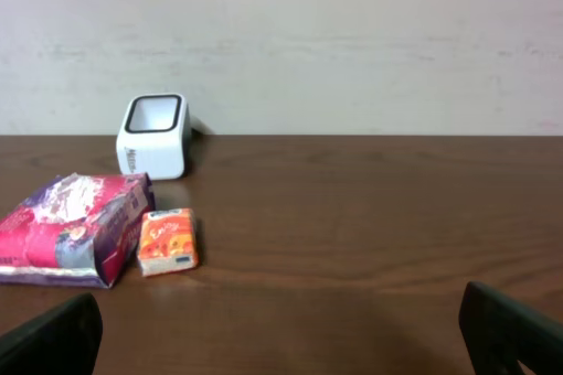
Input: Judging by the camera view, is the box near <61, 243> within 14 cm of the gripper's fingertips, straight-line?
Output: nope
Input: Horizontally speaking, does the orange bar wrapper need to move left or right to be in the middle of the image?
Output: right
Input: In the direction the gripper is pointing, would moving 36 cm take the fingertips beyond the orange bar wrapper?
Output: yep
